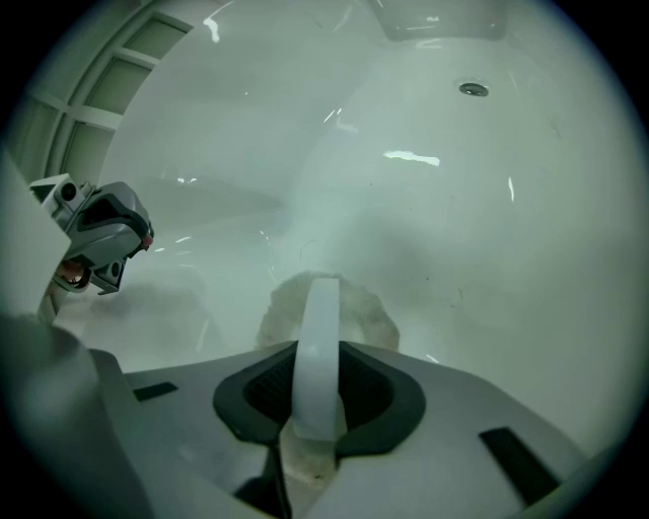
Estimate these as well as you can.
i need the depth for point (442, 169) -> Approximately 18.4 cm.
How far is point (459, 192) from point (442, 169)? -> Approximately 4.9 cm.
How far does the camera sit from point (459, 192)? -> Approximately 16.7 cm.
